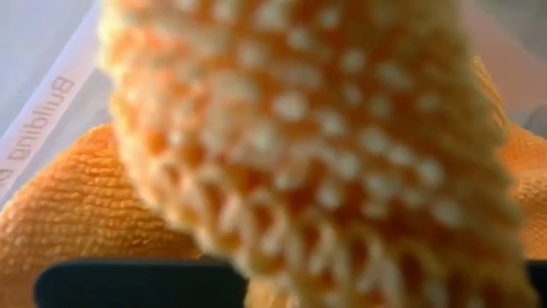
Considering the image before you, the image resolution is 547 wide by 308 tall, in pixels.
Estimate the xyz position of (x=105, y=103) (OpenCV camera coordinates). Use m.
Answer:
(-0.115, -0.036, 0.186)

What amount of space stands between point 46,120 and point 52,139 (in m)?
0.01

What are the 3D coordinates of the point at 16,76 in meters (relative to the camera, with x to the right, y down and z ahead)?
(-0.173, -0.053, 0.183)

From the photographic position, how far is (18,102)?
0.602 feet

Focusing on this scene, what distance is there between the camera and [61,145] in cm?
18.6

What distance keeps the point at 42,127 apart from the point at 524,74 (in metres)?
0.34

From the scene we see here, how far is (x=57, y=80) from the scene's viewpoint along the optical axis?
18.4cm

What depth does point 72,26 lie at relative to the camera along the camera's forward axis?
0.18 metres

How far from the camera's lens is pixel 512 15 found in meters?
0.20

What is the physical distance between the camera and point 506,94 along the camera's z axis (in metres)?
0.20

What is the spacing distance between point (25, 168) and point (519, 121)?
34.7 cm

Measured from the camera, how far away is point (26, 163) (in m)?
0.18

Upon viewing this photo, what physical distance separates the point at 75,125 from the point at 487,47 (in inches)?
11.49

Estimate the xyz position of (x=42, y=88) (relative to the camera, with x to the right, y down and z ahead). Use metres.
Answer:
(-0.157, -0.046, 0.184)

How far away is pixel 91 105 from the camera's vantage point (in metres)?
0.19

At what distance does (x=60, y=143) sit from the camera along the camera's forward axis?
0.19m

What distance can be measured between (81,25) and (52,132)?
75 millimetres
